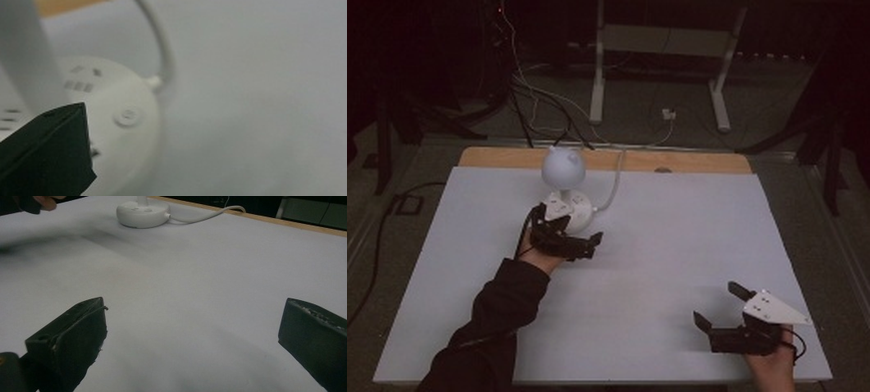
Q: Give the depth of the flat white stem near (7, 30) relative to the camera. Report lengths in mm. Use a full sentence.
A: The distance between the lens and the flat white stem near (7, 30) is 120 mm.
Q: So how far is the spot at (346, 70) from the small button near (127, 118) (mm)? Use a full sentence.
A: From the spot at (346, 70) to the small button near (127, 118) it is 202 mm.
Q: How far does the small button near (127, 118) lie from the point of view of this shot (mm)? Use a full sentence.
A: In this image, the depth of the small button near (127, 118) is roughly 179 mm.
